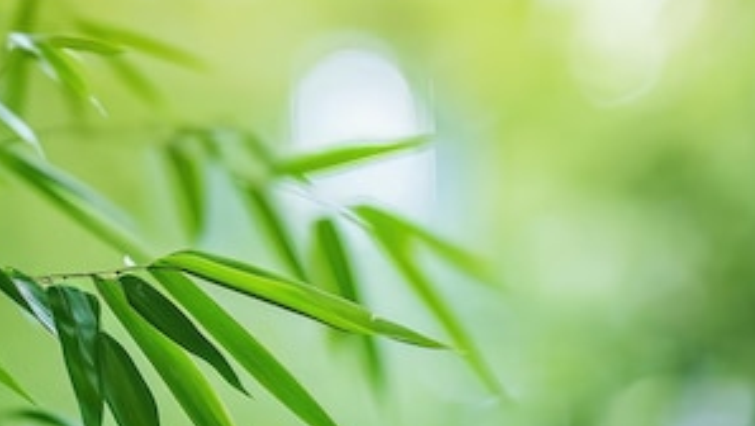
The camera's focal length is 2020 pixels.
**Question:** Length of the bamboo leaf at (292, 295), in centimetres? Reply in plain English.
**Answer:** Around 11.8 centimeters long.

